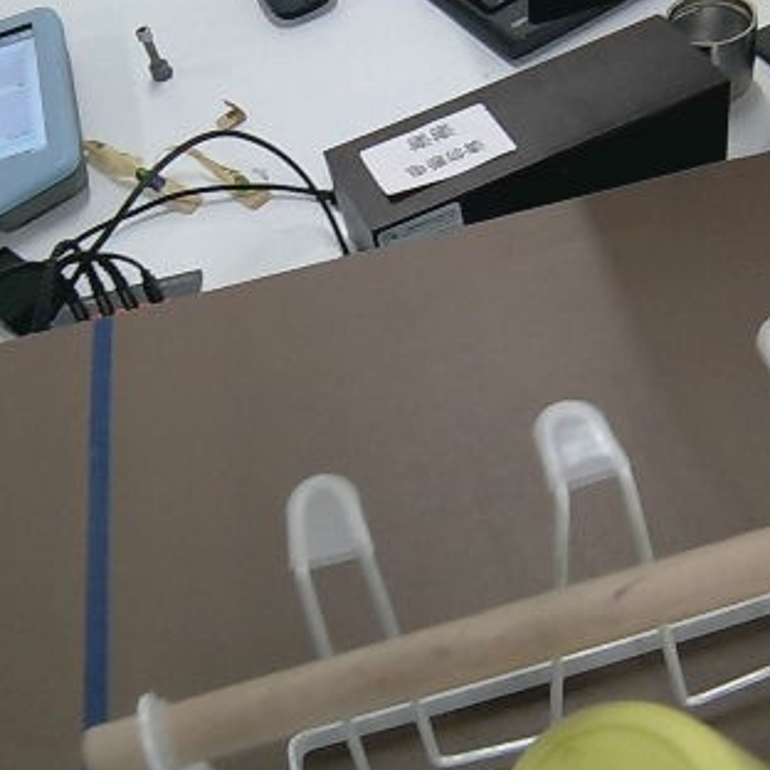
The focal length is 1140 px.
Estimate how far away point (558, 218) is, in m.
0.56
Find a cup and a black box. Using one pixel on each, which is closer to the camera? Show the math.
Cup: at (714, 20), depth ≈ 72.8 cm
Black box: at (625, 107), depth ≈ 65.2 cm
Depths: 65.2 < 72.8
Closer: black box
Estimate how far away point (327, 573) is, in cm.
46.1
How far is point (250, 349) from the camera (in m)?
0.54
